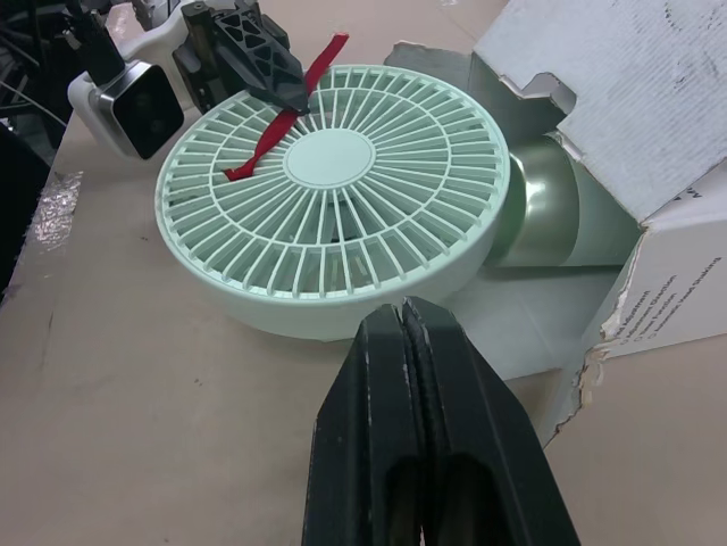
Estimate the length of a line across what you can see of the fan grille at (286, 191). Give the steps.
Actual span ≈ 12.5 cm
Edges: (158, 215), (506, 150)
Span in the image = √((506 − 158)² + (215 − 150)²) = 354 px
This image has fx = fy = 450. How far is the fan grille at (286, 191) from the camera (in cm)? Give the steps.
Distance from the camera = focal length × actual span ÷ span in the image = 450 × 12.5 ÷ 354 = 15.9 cm
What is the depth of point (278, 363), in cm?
19.7
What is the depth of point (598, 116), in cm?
13.7
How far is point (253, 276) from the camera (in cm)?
13.7
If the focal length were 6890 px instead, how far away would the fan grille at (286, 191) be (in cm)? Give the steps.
Distance from the camera = focal length × actual span ÷ span in the image = 6890 × 12.5 ÷ 354 = 243.3 cm
